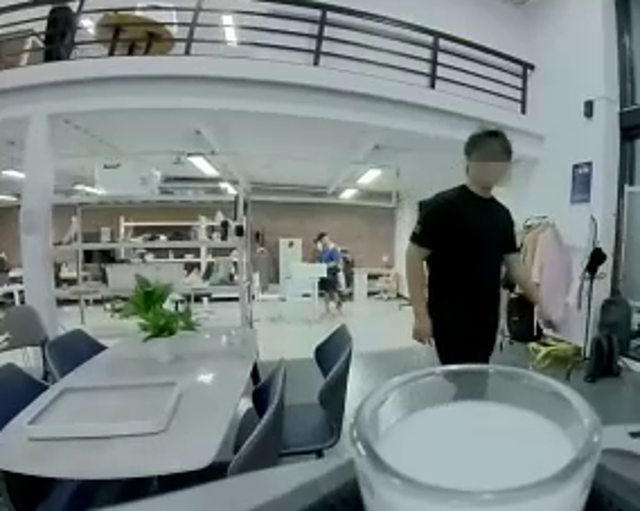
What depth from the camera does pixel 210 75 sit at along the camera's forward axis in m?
3.224

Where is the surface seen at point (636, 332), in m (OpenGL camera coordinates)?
(3.326, -0.800, -2.513)

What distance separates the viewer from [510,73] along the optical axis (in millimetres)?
3722

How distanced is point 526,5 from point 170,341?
566.5 centimetres

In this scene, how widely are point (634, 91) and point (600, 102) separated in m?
0.575

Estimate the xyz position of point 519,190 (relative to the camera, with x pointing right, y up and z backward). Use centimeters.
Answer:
(256.6, 96.1, -400.2)

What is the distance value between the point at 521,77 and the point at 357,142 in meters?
2.420

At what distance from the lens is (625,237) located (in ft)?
8.302

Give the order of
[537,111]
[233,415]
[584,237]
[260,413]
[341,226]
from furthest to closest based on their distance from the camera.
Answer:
[341,226]
[537,111]
[584,237]
[260,413]
[233,415]

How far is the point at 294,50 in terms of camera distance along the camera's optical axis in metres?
3.484

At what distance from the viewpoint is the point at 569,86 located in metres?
3.044

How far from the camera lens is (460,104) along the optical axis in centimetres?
342.0

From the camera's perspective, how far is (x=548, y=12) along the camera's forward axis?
10.950 ft

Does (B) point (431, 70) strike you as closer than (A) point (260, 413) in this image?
No

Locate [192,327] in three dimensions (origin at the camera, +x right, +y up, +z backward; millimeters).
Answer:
(-506, -267, -1400)

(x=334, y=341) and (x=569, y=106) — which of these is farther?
(x=569, y=106)

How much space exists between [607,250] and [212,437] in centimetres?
365.2

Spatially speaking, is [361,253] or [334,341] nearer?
[334,341]

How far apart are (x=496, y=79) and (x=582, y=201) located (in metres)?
1.921

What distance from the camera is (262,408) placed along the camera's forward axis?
45.67 inches

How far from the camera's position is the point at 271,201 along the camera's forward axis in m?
6.965

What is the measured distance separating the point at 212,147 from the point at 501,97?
3945 mm

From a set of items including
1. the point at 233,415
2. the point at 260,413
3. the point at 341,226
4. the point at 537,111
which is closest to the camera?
the point at 233,415
